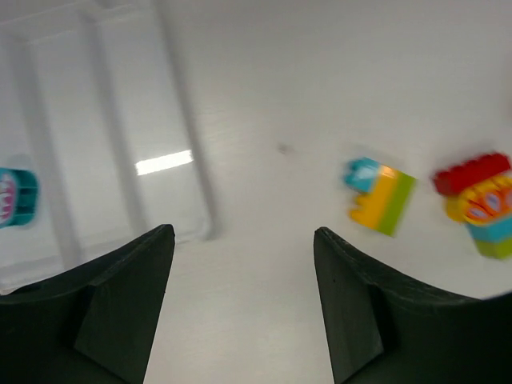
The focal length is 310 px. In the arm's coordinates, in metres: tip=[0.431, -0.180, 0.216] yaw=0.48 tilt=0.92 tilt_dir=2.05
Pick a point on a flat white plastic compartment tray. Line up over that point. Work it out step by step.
Flat white plastic compartment tray: at (121, 120)
Spot straight below the gripper: (247, 219)
Error right in the picture ≈ -0.141 m
Error up in the picture ≈ 0.108 m
Picture right, in the arm's axes = (cos(yaw), sin(yaw)) = (cos(0.48), sin(0.48)) = (0.887, 0.462)
Picture up, in the arm's axes = (-sin(yaw), cos(yaw)) = (-0.462, 0.887)
Move = error right * picture right + error up * picture up = -0.141 * (0.887, 0.462) + 0.108 * (-0.462, 0.887) = (-0.175, 0.031) m
Goal = tip + move = (0.431, -0.180) + (-0.175, 0.031) = (0.256, -0.149) m
Length of the move = sqrt((-0.175)^2 + 0.031^2) = 0.178 m
Lined up before moving (within 0.02 m)? 0.178 >= 0.02, so no
